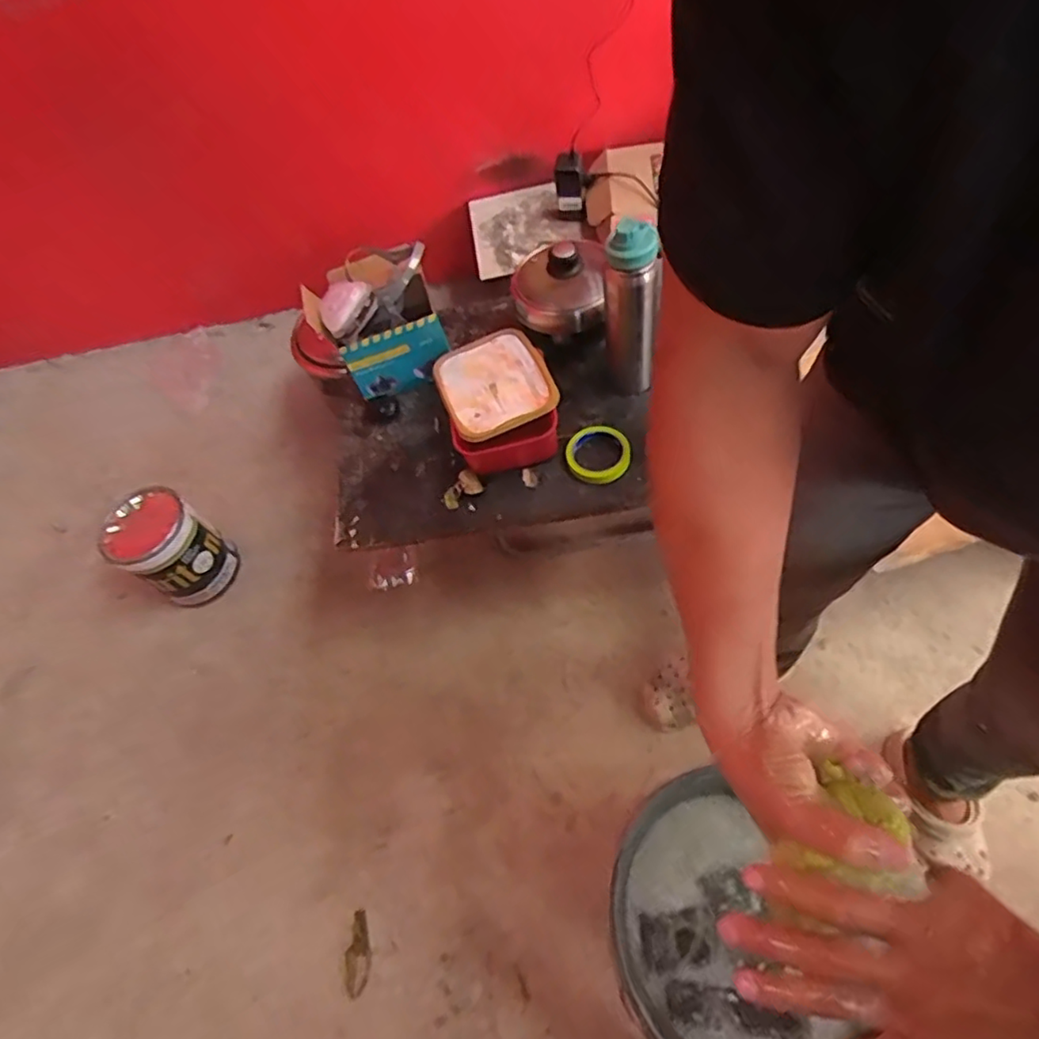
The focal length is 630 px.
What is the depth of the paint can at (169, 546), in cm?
119.3
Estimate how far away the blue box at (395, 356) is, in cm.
104.0
